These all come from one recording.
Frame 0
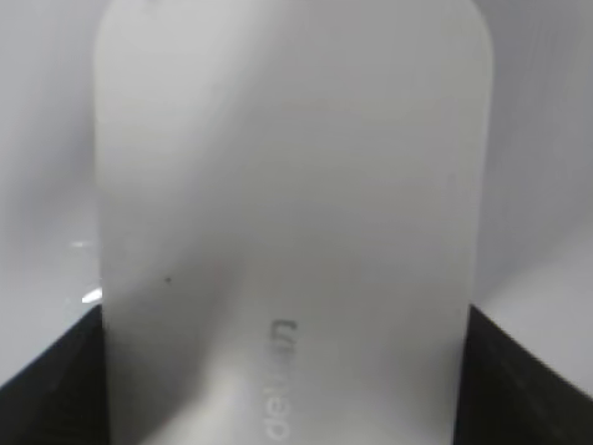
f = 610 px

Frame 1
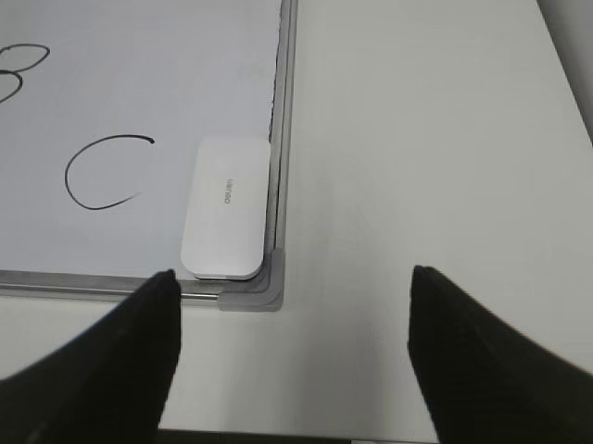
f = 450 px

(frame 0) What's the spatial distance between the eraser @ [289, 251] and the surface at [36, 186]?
They're about 6.2 cm apart.
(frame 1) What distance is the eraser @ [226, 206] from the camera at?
I'd say 35.6 cm.
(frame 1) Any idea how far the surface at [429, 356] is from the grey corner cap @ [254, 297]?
Around 24.1 cm.
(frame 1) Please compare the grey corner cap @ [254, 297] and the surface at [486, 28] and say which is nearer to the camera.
Pretty sure it's the grey corner cap @ [254, 297].
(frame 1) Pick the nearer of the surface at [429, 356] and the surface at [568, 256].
Going with the surface at [429, 356].
